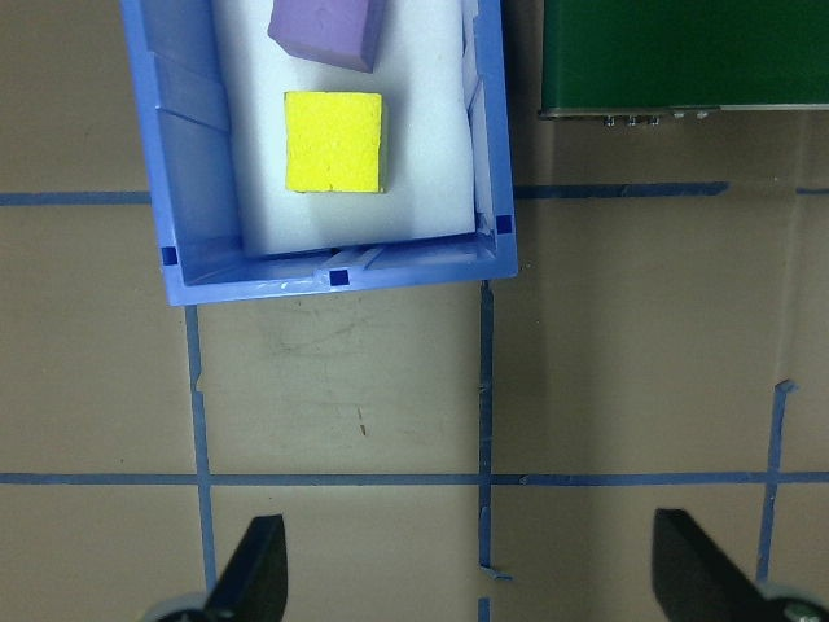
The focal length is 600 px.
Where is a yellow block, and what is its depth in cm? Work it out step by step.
Pixel: (334, 143)
Edges: (333, 92), (333, 191)
Size in pixels = 191 - 92 = 99 px
Real size ~ 6.2 cm
Depth = focal length * real size / size in pixels = 600 * 6.2 / 99 = 37.6 cm
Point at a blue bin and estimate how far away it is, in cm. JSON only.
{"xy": [193, 196], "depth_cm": 38.2}
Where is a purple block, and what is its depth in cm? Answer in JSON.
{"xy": [324, 29], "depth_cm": 39.1}
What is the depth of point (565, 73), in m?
0.397
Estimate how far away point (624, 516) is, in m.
0.526
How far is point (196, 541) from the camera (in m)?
0.551
